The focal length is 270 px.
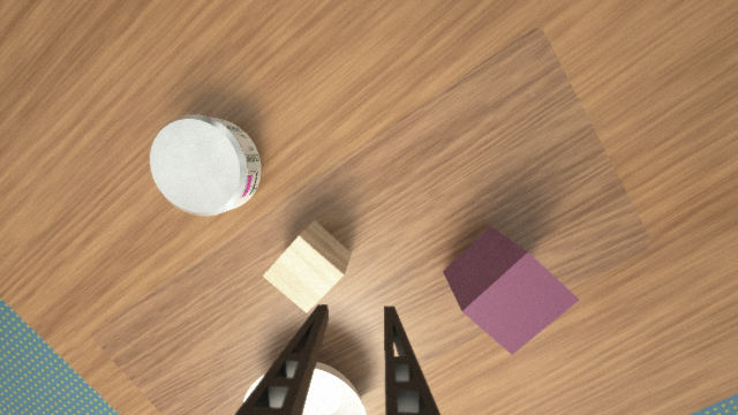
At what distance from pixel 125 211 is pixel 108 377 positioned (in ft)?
0.685

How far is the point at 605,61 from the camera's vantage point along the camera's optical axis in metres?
0.220

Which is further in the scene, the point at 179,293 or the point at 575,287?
the point at 179,293

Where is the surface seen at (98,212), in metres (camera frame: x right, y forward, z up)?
(-0.276, 0.275, -0.005)

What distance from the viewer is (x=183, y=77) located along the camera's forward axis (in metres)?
0.243

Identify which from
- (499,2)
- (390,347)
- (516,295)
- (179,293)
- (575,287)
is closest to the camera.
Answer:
(390,347)

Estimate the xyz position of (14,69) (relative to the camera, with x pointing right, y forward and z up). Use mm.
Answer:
(-330, 251, 128)

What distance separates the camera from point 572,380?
280 mm

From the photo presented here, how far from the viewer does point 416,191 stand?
0.822 feet

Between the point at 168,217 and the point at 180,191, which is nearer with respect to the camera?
the point at 180,191

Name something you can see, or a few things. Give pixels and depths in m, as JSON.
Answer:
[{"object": "block", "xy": [506, 289], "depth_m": 0.193}, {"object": "cube", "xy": [309, 266], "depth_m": 0.219}, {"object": "can", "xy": [204, 164], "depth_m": 0.222}]

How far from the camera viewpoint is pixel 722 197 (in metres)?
0.236

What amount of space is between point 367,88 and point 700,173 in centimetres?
29.8

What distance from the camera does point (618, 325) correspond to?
0.870 ft

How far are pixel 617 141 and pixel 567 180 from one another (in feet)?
0.163

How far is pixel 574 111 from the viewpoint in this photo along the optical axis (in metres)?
0.229

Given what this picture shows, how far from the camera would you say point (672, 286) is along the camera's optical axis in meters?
0.254

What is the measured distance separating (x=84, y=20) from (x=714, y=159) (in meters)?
0.561
